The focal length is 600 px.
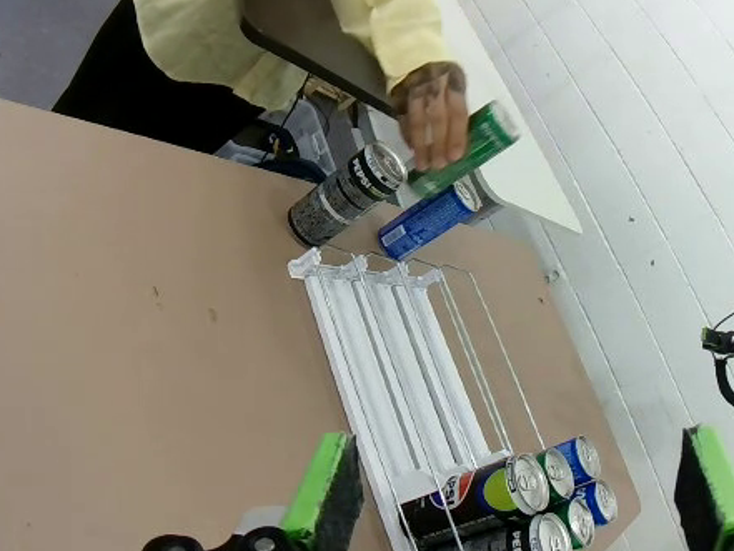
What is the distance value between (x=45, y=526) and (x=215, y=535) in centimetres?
13.3

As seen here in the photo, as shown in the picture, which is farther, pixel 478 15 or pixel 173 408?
pixel 478 15

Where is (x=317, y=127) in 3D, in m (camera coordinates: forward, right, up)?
(2.287, -0.199, 0.571)

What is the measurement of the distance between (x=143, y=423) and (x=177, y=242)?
17.8cm

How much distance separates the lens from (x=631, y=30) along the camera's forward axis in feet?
6.65

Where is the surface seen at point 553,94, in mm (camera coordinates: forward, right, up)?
(2218, 725, 715)

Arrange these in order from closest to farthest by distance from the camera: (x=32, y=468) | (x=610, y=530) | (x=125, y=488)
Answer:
(x=32, y=468)
(x=125, y=488)
(x=610, y=530)

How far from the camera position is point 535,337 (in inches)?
39.32

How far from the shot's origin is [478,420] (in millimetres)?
753

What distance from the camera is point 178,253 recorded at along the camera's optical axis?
1.744 ft

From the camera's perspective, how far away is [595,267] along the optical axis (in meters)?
2.01

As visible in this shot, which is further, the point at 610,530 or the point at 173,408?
the point at 610,530

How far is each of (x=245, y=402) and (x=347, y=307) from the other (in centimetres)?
18.9

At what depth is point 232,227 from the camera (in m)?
0.60

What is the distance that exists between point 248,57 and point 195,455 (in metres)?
0.67

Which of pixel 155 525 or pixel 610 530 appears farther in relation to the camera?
pixel 610 530

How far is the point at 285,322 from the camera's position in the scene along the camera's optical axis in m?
0.59

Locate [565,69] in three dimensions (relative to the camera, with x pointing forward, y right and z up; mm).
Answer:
(2199, 774, 818)

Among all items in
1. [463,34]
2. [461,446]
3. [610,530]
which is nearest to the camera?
[461,446]

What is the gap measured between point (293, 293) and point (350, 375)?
4.00 inches

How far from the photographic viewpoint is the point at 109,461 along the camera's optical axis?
390mm

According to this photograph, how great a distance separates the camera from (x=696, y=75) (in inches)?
72.55

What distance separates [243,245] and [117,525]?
311 millimetres
